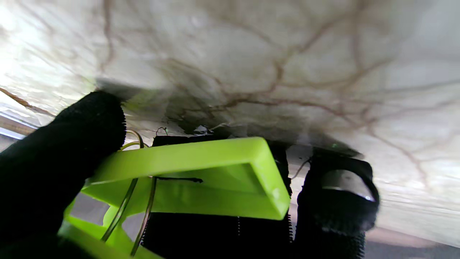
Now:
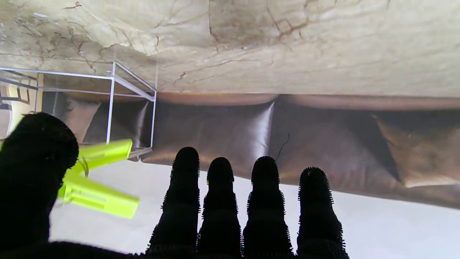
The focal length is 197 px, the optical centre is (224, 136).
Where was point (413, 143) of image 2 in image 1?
out of view
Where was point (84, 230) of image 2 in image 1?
out of view
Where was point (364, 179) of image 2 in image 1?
out of view
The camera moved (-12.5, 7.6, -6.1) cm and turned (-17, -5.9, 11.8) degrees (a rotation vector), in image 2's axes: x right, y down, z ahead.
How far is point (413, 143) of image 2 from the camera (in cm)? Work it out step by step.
In image 1: out of view, so can't triangulate
Depth ≈ 39.0 cm
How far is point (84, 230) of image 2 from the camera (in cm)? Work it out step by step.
In image 1: out of view, so can't triangulate
Depth ≈ 62.5 cm
